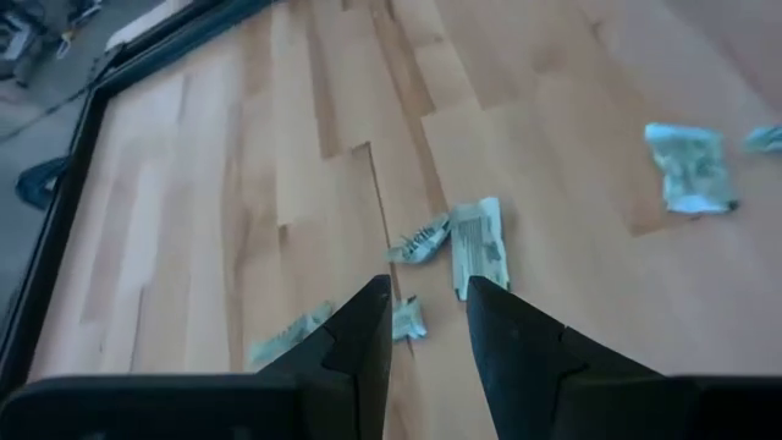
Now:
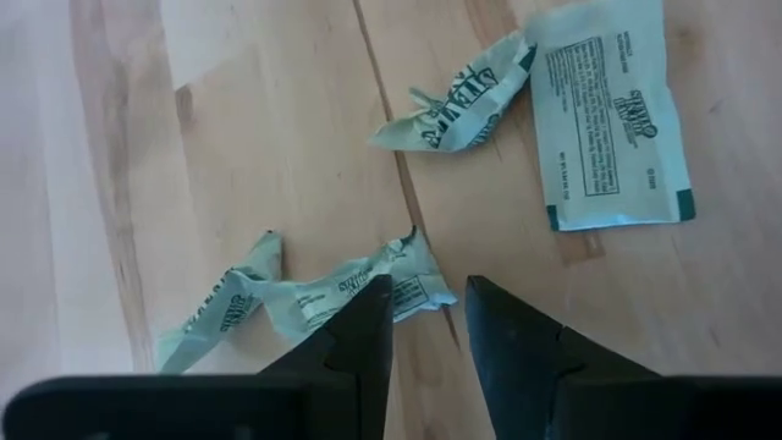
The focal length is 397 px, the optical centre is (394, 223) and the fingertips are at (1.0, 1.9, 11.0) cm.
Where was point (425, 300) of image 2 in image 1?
[411, 329]
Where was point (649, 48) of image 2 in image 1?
[496, 222]
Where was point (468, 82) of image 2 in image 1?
[422, 233]
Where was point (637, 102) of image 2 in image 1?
[494, 245]
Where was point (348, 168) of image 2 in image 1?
[367, 270]
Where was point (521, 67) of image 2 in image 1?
[442, 228]
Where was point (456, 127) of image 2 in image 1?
[416, 252]
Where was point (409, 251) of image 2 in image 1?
[410, 304]
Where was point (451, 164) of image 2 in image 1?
[414, 270]
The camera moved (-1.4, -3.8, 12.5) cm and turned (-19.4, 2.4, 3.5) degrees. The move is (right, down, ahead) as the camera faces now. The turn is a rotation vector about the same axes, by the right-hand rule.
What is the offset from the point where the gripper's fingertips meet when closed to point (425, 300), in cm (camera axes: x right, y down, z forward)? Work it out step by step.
In image 1: (411, 329)
Lens distortion: small
With the camera's turn undone = (411, 329) rotated by (19.4, -2.4, -3.5) degrees = (396, 191)
Parallax in y = 191 − 300 = -109 px
Pixels from centre = 191 − 223 = -32 px
Depth = (focal length × move down − pixels from centre × move ahead) ÷ parallax = (397 × (-3.8) − (-32) × 12.5) ÷ (-109) = (-1508.6 − (-400)) ÷ (-109) = -1108.6 ÷ (-109) = 10.2 cm
Right of the camera = (x − centre x) × depth ÷ focal length = (425 − 394) × 10.2 ÷ 397 = 0.8 cm
Down from the camera = (y − centre y) × depth ÷ focal length = (300 − 223) × 10.2 ÷ 397 = 2.0 cm
From the fingertips = (right, down, depth) − fingertips = (0.8, 2.0, 10.2) − (1.0, 1.9, 11.0) = (-0.2, 0.1, -0.8) cm
Would the fingertips close on that exact spot? yes
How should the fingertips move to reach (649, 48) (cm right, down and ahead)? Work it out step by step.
In image 1: (496, 222)
Lens distortion: small
With the camera's turn undone = (496, 222) rotated by (19.4, -2.4, -3.5) degrees = (480, 77)
Parallax in x = 480 − 649 = -169 px
Pixels from centre = 480 − 394 = 86 px
Depth = (focal length × move right − pixels from centre × move ahead) ÷ parallax = (397 × (-1.4) − 86 × 12.5) ÷ (-169) = (-555.8 − 1075) ÷ (-169) = -1630.8 ÷ (-169) = 9.6 cm
Right of the camera = (x − centre x) × depth ÷ focal length = (649 − 394) × 9.6 ÷ 397 = 6.2 cm
Down from the camera = (y − centre y) × depth ÷ focal length = (48 − 223) × 9.6 ÷ 397 = -4.2 cm
From the fingertips = (right, down, depth) − fingertips = (6.2, -4.2, 9.6) − (1.0, 1.9, 11.0) = (5.2, -6.1, -1.4) cm
Would the fingertips close on that exact spot? no
